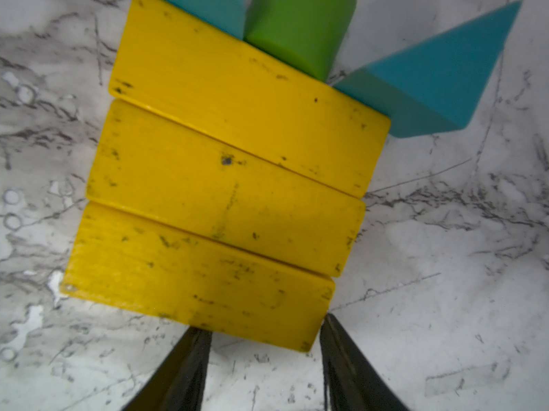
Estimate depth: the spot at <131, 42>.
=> 0.063 m
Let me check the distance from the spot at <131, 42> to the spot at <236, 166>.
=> 0.043 m
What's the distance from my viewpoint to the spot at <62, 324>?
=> 0.085 m
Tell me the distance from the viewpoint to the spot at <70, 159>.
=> 0.077 m
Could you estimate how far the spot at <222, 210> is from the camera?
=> 0.075 m
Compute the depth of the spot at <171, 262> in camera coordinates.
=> 0.073 m
